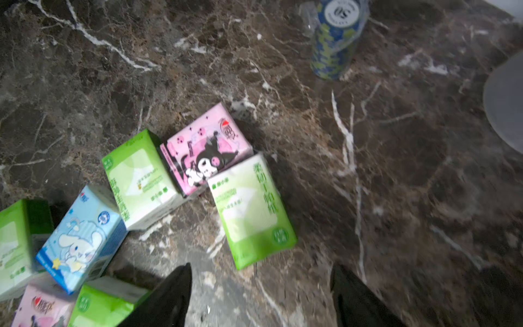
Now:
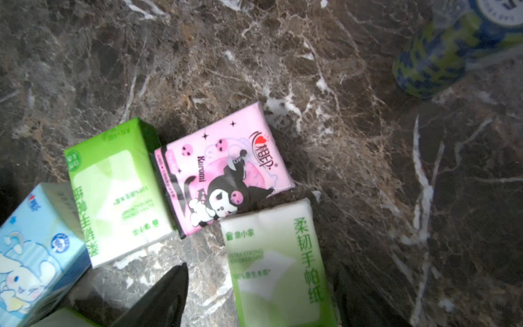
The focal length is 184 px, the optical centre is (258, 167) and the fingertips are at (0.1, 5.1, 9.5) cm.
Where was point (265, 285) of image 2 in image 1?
[240, 210]
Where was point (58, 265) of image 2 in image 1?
[103, 233]
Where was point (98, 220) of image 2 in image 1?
[127, 196]
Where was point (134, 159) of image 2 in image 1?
[147, 153]
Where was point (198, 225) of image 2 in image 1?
[193, 185]
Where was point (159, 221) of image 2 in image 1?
[167, 188]
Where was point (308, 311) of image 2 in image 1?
[269, 220]
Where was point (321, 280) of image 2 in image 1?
[275, 199]
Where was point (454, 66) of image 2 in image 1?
[332, 54]
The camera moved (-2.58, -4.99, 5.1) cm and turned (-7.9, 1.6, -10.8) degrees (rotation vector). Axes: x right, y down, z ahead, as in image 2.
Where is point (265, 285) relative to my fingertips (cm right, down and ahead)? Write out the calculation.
In image 1: (240, 210)
Lens distortion: small
Corrected for the turn = (240, 210) rotated by (7.9, -1.6, 10.8) degrees = (230, 180)
Disparity in y = 180 - 285 = -105 px
Pixels from centre = 180 - 167 = 13 px
Depth = (focal length * move down - pixels from centre * move ahead) / disparity = (184 * (-4.99) - 13 * 5.1) / (-105) = (-918.16 - 66.3) / (-105) = -984.46 / (-105) = 9.4 cm
Right of the camera ~ 0.3 cm
Down from the camera ~ 5.6 cm
From the fingertips = (right, down, depth) - fingertips = (0.3, 5.6, 9.4) - (0.1, 5.1, 9.5) = (0.2, 0.5, -0.1) cm
Between the fingers? yes
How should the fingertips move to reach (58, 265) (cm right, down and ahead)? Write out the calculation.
In image 1: (103, 233)
Lens distortion: small
Corrected for the turn = (103, 233) rotated by (7.9, -1.6, 10.8) degrees = (91, 177)
Disparity in y = 177 - 265 = -88 px
Pixels from centre = 177 - 167 = 10 px
Depth = (focal length * move down - pixels from centre * move ahead) / disparity = (184 * (-4.99) - 10 * 5.1) / (-88) = (-918.16 - 51) / (-88) = -969.16 / (-88) = 11.0 cm
Right of the camera ~ -12.0 cm
Down from the camera ~ 5.4 cm
From the fingertips = (right, down, depth) - fingertips = (-12.0, 5.4, 11.0) - (0.1, 5.1, 9.5) = (-12.1, 0.3, 1.5) cm
Between the fingers? no
